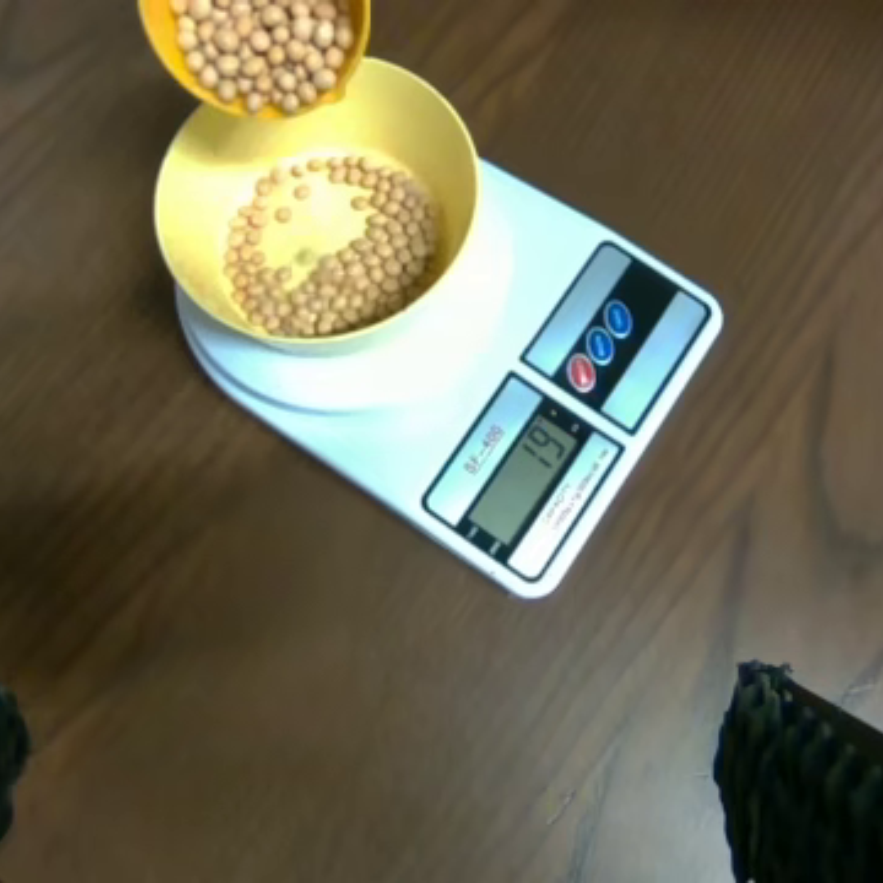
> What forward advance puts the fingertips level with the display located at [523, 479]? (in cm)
20.7
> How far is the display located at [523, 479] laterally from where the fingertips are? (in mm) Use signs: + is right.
58
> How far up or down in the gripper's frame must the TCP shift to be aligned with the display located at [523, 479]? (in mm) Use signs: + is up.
-80
